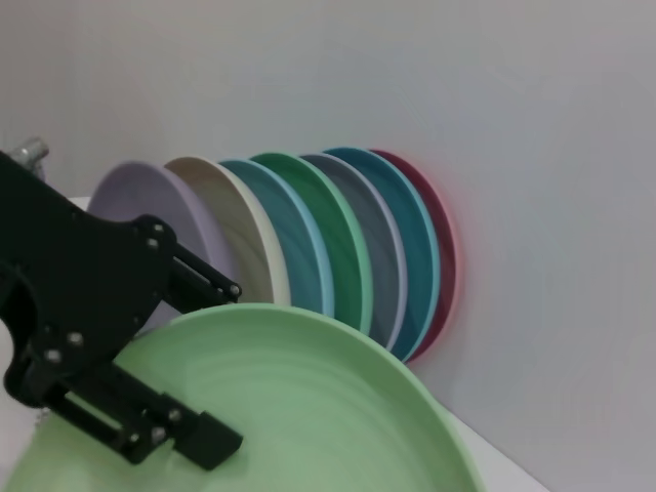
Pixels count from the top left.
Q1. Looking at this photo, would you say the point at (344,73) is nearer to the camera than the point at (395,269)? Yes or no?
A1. No

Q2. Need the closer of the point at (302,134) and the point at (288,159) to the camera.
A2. point at (288,159)

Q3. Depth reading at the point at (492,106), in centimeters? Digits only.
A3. 45.7

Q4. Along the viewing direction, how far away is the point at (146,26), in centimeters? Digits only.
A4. 75.7

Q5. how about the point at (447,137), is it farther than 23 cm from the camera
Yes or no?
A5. Yes

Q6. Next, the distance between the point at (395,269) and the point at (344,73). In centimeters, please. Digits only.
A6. 20.8

